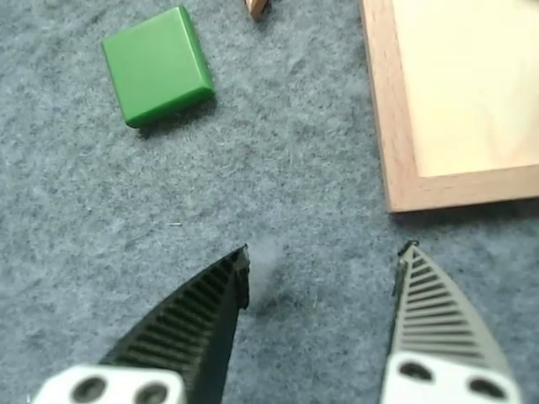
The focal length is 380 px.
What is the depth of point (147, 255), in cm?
14.5
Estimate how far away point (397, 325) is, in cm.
8.5
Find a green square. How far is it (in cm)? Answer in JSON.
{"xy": [156, 66], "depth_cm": 14.0}
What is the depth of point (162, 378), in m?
0.07
